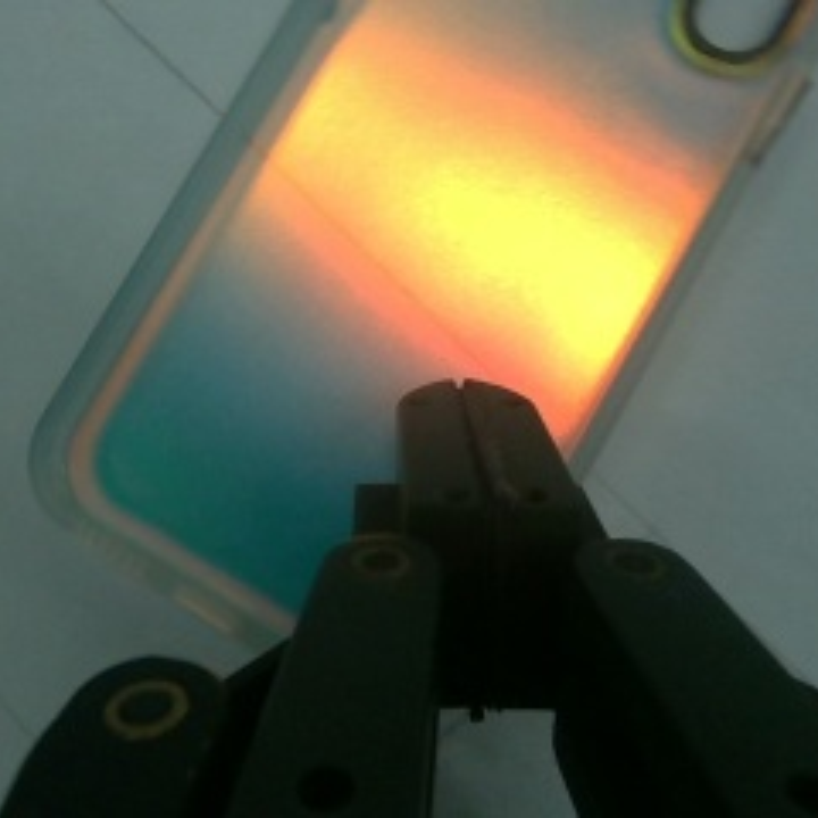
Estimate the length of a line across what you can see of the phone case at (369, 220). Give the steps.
True span ~ 7.8 cm
Opposite edges: (219, 130), (631, 377)
Span in pixels = sqrt((631 - 219)**2 + (377 - 130)**2) = 480 px
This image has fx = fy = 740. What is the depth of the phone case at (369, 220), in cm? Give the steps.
Distance from the camera = focal length * true span / span in pixels = 740 * 7.8 / 480 = 12.0 cm
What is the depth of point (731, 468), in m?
0.111
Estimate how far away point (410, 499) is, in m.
0.076
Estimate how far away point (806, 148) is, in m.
0.114
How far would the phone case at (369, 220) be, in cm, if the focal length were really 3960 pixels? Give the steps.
Distance from the camera = focal length * true span / span in pixels = 3960 * 7.8 / 480 = 64.3 cm
